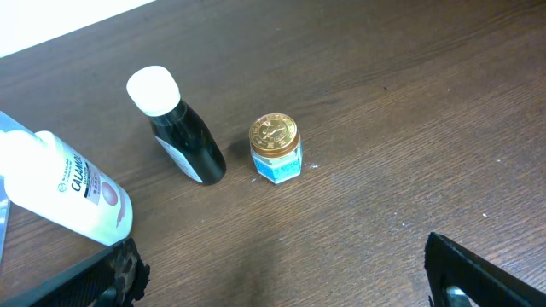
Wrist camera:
Depth-wise, point (492, 94) or point (272, 158): which comes first?
a) point (272, 158) b) point (492, 94)
=> a
Point (406, 40) or point (149, 237): which one is farther away from the camera?
a) point (406, 40) b) point (149, 237)
=> a
Tell me: point (287, 240) or point (198, 49), which is nearer the camera?
a) point (198, 49) b) point (287, 240)
=> b
From where this photo was taken, how far away is point (43, 257)?
a) 0.783 metres b) 0.246 metres c) 1.398 metres d) 0.438 metres
=> b
Estimate the true distance between point (272, 158) and point (198, 49).
a) 0.265 metres b) 0.477 metres
=> a
Tell me the distance between point (406, 40) and point (149, 237).
a) 0.097 metres b) 0.050 metres c) 0.360 metres d) 0.187 metres
=> c
